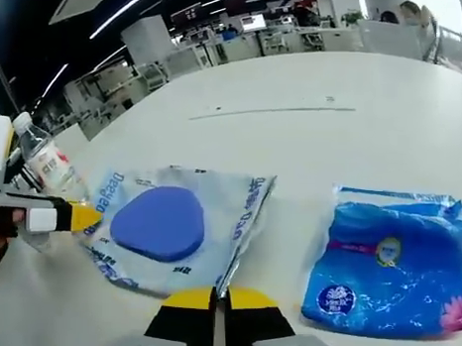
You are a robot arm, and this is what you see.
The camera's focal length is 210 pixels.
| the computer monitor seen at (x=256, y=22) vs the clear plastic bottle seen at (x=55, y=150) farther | The computer monitor |
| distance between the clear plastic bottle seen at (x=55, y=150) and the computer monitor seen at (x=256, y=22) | 3285 mm |
